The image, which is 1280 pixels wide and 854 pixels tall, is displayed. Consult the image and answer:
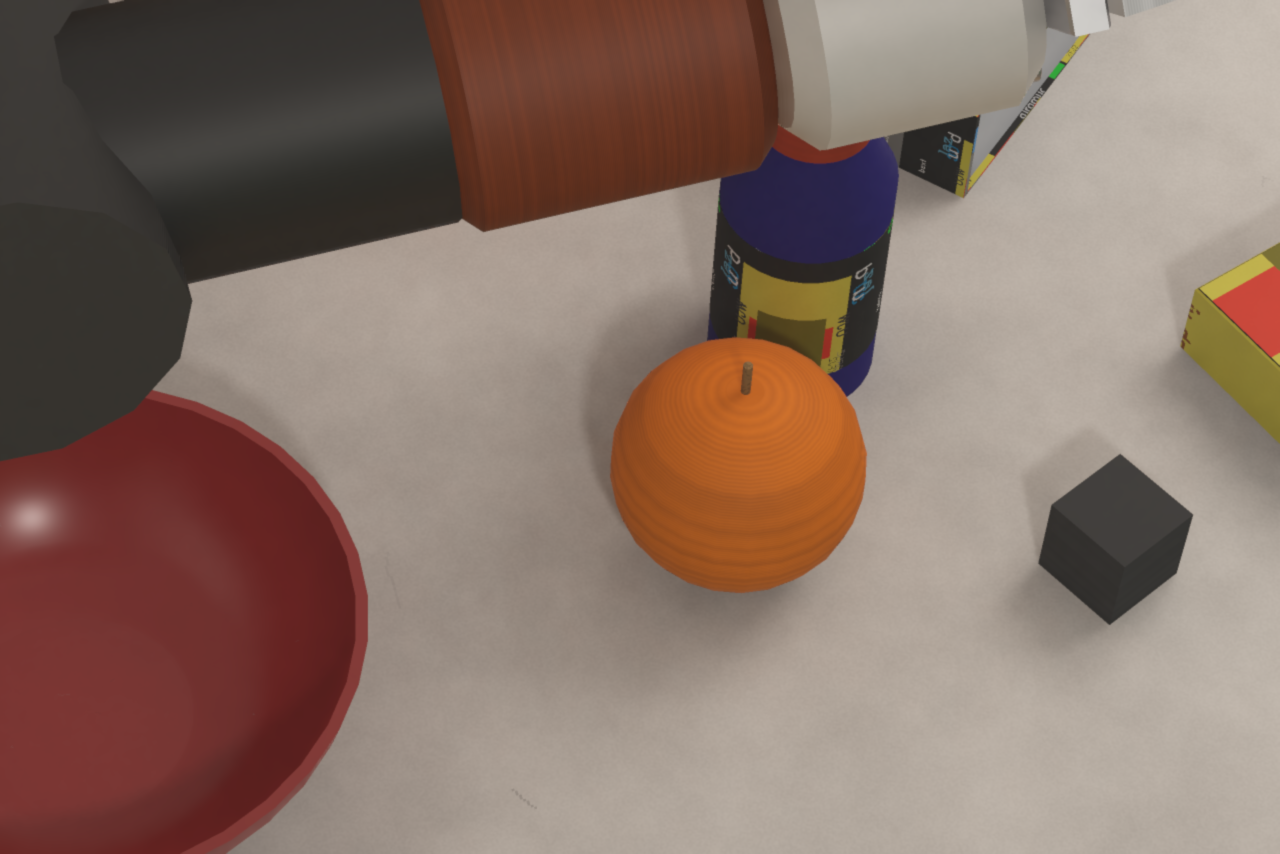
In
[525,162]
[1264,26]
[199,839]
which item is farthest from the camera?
[1264,26]

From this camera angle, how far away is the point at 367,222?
48.0 centimetres

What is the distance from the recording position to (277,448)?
32.48 inches

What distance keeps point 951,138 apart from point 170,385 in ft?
0.755

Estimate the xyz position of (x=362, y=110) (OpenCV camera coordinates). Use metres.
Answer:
(-0.040, -0.045, 0.468)

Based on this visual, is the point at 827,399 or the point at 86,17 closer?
the point at 86,17

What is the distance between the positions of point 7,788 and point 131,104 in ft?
1.240

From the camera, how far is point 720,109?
47.7 centimetres

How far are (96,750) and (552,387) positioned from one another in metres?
0.165

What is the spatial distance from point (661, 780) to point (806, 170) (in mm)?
158

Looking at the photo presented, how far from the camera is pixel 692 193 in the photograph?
0.943 metres

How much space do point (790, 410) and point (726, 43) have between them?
0.352 m

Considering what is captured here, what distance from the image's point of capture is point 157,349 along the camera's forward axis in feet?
1.561

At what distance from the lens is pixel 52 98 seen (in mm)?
461

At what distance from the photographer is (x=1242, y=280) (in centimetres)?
89.6

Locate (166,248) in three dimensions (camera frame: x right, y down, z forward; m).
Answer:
(-0.066, -0.025, 0.460)

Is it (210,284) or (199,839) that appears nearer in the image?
(199,839)

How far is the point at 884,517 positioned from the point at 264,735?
0.177 metres

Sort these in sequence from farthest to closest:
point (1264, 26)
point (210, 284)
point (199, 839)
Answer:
1. point (1264, 26)
2. point (210, 284)
3. point (199, 839)

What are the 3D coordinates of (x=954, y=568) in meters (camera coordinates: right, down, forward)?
(0.083, 0.037, 0.865)

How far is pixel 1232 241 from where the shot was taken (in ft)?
3.083

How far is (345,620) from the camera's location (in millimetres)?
805

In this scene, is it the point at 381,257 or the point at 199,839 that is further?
the point at 381,257
